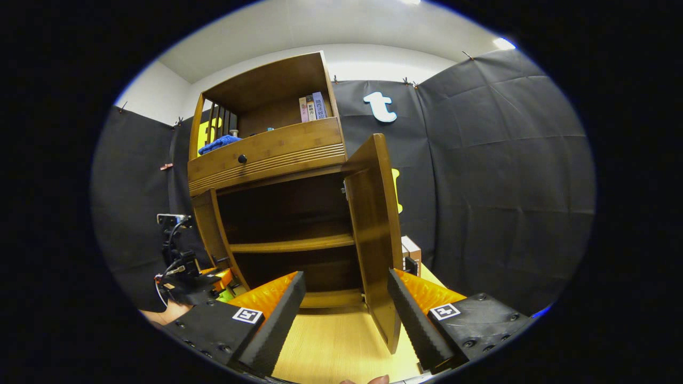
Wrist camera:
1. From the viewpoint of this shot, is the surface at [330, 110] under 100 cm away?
Yes
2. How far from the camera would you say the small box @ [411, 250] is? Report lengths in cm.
50.3 cm
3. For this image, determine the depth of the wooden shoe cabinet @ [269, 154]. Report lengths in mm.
431 mm
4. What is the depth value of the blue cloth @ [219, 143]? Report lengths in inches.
18.0 in
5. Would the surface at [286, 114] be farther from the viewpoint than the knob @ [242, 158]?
Yes
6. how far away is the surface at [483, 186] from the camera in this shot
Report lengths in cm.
68.9 cm
